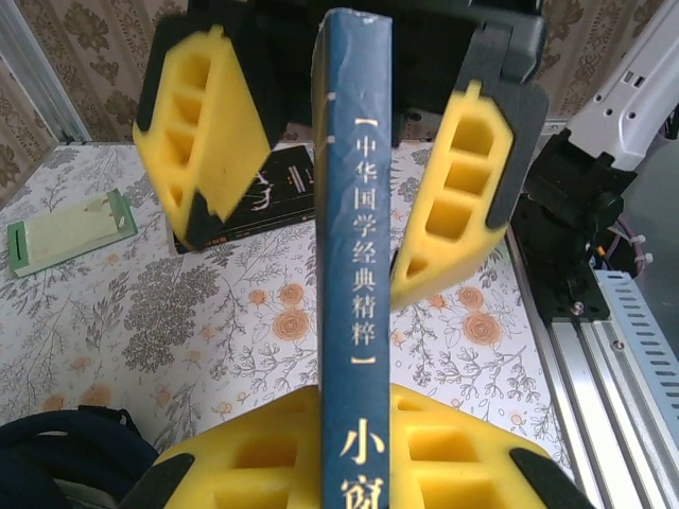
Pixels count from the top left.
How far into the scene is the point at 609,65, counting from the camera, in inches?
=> 25 in.
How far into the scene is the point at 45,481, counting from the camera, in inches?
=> 11 in.
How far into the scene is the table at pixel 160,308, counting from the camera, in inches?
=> 18 in.
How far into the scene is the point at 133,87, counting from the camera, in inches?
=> 28 in.
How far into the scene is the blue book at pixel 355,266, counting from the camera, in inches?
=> 2 in.
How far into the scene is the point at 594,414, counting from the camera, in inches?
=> 15 in.
